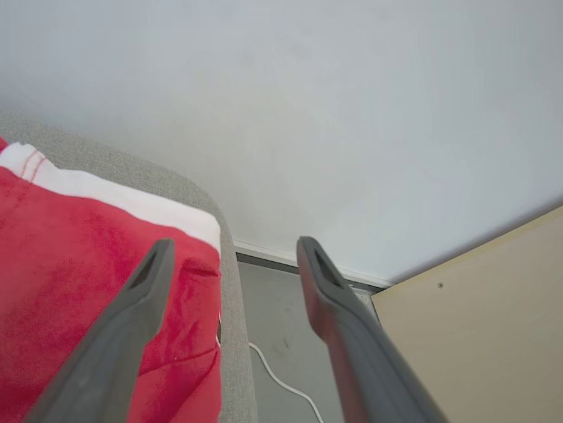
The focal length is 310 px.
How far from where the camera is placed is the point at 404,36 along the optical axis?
0.400 meters

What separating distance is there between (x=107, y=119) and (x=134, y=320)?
0.396m

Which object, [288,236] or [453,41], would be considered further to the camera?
[288,236]

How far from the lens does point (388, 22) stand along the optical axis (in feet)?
1.261

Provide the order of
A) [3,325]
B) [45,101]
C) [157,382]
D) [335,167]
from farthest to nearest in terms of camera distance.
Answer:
[335,167]
[45,101]
[157,382]
[3,325]

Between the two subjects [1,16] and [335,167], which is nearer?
[1,16]

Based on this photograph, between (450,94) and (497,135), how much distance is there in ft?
0.451

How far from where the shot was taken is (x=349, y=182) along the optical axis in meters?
0.561

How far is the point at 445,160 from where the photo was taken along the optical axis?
0.561 meters

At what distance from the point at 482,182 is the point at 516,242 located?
22.1cm

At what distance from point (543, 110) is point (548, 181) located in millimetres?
215

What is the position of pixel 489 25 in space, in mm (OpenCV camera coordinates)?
(248, -223, 410)

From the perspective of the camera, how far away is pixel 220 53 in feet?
1.192

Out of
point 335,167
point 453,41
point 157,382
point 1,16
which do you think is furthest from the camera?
point 335,167

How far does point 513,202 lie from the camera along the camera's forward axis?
0.690 meters

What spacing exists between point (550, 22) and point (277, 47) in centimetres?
34.0

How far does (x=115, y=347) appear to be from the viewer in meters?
0.062

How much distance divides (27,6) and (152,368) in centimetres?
36.8

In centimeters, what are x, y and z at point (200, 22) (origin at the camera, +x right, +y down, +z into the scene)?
(-8.8, -20.3, 33.7)

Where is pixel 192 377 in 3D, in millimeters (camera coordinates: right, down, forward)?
(-51, 95, 165)

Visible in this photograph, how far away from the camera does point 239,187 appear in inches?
20.49

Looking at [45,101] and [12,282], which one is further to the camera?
[45,101]

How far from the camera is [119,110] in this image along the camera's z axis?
1.248ft
